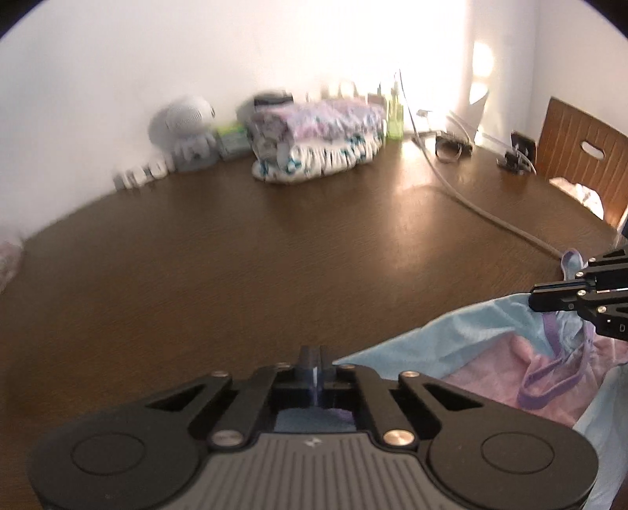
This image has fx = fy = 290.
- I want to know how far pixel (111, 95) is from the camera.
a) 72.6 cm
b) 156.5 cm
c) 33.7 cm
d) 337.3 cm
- c
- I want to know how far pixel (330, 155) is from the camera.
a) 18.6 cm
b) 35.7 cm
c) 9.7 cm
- b
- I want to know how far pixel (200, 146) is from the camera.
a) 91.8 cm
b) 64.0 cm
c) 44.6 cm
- c
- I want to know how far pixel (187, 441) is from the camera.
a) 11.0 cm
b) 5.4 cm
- b
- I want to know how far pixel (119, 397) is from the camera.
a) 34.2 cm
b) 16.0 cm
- b
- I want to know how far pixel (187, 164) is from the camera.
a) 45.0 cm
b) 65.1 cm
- a
